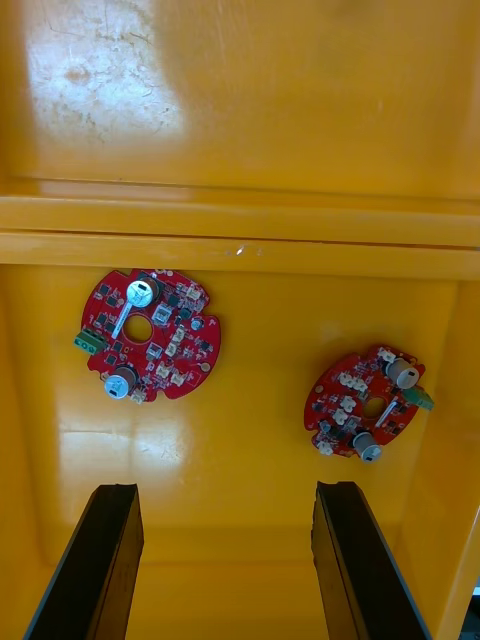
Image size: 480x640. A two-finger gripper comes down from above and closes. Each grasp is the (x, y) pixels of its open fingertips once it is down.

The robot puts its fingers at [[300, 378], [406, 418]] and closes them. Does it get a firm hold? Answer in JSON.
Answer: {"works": true}

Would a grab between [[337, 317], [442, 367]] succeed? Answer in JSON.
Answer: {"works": false, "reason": "slips"}

